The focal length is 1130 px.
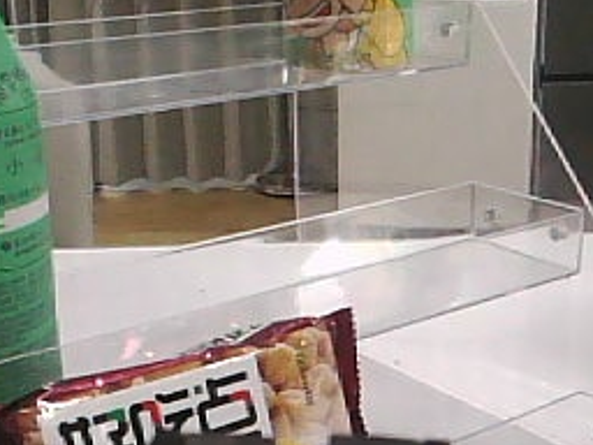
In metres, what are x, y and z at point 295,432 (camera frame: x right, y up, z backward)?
(0.000, -0.074, -0.397)

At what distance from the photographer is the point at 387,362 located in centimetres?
70.3

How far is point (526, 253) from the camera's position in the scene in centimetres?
53.2

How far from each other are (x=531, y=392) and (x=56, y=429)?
37.2cm

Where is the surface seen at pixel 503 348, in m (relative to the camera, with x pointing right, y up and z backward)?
(0.131, -0.080, -0.714)

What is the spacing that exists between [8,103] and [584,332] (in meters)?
0.481

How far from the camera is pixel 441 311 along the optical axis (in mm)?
499

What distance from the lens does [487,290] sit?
51.5 centimetres

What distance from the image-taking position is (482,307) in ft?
2.583

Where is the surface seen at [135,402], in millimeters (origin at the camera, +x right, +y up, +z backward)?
(-52, -58, -364)

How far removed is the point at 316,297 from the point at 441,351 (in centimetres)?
28.3

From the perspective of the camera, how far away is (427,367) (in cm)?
69.1

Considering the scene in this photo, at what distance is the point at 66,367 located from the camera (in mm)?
381

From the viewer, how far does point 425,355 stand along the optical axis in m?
0.711

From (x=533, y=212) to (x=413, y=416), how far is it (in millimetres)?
145

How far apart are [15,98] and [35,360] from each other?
0.086 m

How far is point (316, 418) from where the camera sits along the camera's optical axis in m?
0.403
